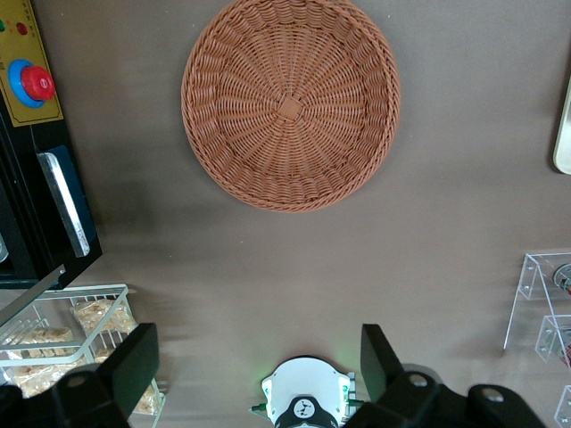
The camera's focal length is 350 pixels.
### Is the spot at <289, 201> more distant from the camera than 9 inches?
yes

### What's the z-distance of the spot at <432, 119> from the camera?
about 20 inches

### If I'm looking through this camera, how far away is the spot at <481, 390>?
about 4 inches

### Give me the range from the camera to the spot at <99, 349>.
about 29 inches

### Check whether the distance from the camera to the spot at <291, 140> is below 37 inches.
yes

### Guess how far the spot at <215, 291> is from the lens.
about 26 inches

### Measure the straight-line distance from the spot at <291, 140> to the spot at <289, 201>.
about 4 inches

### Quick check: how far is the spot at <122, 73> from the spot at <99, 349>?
about 22 inches

